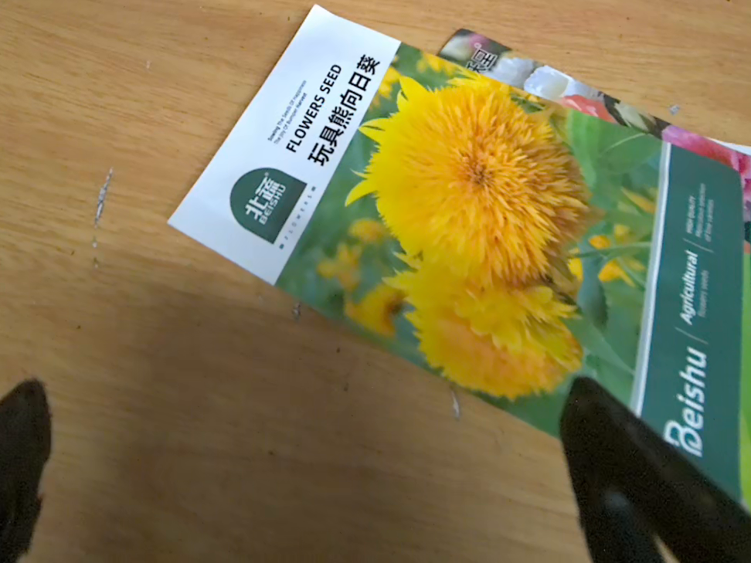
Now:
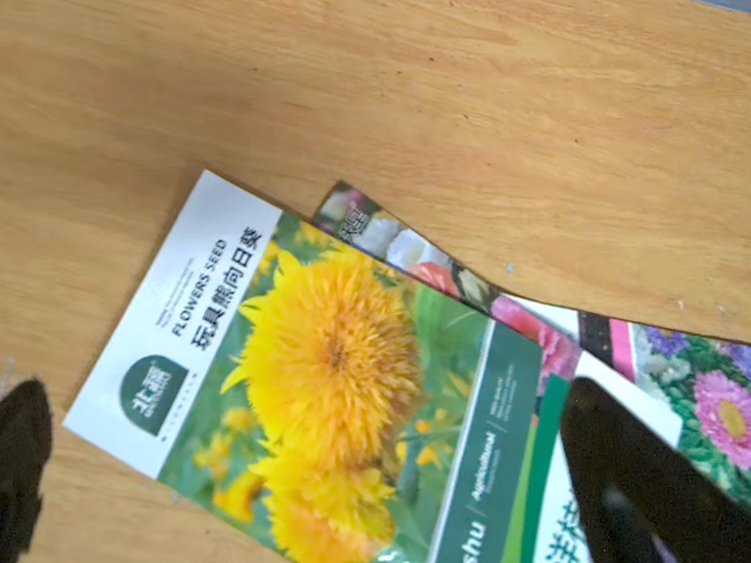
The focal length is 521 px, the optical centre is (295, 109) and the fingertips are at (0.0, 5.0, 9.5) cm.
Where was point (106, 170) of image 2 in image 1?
[209, 17]
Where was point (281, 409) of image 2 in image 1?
[418, 223]
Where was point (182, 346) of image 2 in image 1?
[298, 161]
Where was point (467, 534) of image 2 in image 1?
[684, 360]
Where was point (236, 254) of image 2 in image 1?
[353, 78]
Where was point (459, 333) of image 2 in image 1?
[627, 153]
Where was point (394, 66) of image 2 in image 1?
out of view
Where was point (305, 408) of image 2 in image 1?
[447, 223]
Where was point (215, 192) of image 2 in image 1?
[325, 25]
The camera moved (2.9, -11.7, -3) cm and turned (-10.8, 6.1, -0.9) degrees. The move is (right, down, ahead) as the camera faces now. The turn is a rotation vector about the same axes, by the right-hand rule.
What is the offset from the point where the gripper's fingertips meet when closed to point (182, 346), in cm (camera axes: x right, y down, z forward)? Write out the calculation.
In image 1: (298, 161)
Lens distortion: small
Corrected for the turn = (298, 161) rotated by (10.8, -6.1, 0.9) degrees = (242, 62)
Disparity in y = 62 − 346 = -284 px
Pixels from centre = 62 − 109 = -47 px
Depth = (focal length × move down − pixels from centre × move ahead) ÷ disparity = (521 × (-11.7) − (-47) × (-3)) ÷ (-284) = (-6095.7 − 141) ÷ (-284) = -6236.7 ÷ (-284) = 22.0 cm
Right of the camera ≈ -4.8 cm
Down from the camera ≈ 9.4 cm
Offset = (right, down, depth) − fingertips = (-4.8, 9.4, 22.0) − (0.0, 5.0, 9.5) = (-4.8, 4.4, 12.5) cm
Between the fingers? no
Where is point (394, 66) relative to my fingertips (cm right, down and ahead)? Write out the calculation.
In image 1: out of view, so can't triangulate
Depth ≈ 31.1 cm
Right of the camera ≈ 5.9 cm
Down from the camera ≈ -2.4 cm
Offset = (right, down, depth) − fingertips = (5.9, -2.4, 31.1) − (0.0, 5.0, 9.5) = (5.9, -7.4, 21.6) cm
Between the fingers? no
